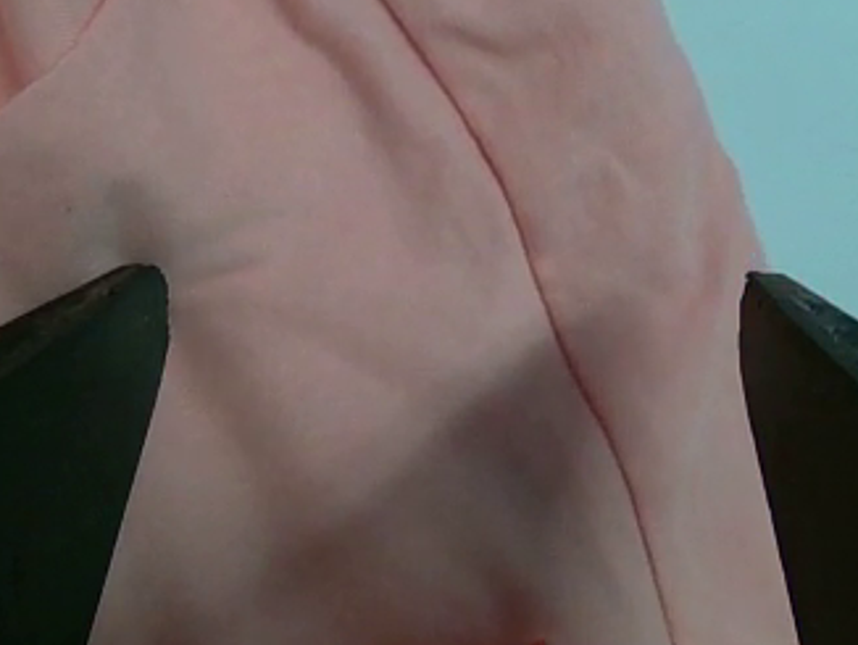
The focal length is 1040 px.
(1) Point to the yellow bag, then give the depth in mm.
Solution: not in the image
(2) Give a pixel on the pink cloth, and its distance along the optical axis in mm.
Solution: 375,198, 168 mm
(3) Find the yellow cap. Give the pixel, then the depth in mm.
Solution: not visible
